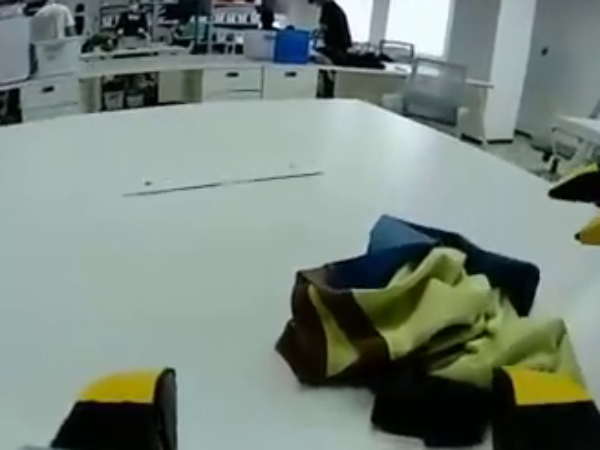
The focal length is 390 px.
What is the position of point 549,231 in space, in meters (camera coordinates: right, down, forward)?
(0.352, 0.011, 0.466)

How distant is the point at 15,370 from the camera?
0.227 metres

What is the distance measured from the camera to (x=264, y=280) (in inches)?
14.27

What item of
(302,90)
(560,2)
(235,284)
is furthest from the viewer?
(560,2)

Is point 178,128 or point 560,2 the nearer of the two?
point 178,128

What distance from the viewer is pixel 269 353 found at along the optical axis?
27.8cm

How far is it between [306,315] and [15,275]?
321mm

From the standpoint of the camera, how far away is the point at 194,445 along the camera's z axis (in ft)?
0.665

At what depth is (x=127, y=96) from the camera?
408.1cm

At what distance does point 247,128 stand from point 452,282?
0.661 metres

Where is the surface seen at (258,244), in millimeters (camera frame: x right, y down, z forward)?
(-45, 21, 425)

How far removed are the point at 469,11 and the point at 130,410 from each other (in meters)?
4.783

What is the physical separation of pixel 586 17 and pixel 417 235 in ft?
16.168

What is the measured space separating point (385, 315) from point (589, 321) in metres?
0.241

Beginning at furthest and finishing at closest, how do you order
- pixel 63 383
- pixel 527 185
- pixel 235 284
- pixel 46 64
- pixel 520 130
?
pixel 520 130 → pixel 46 64 → pixel 527 185 → pixel 235 284 → pixel 63 383

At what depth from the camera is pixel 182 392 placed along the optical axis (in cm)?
23.9

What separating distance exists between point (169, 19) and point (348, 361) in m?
5.793

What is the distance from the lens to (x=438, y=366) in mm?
229

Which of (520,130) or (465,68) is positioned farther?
(520,130)

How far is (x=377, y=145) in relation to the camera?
77.2 cm

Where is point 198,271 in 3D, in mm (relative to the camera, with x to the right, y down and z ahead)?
(-100, 46, 370)

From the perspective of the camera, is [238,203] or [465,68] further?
[465,68]

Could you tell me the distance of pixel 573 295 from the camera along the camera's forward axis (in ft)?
1.106
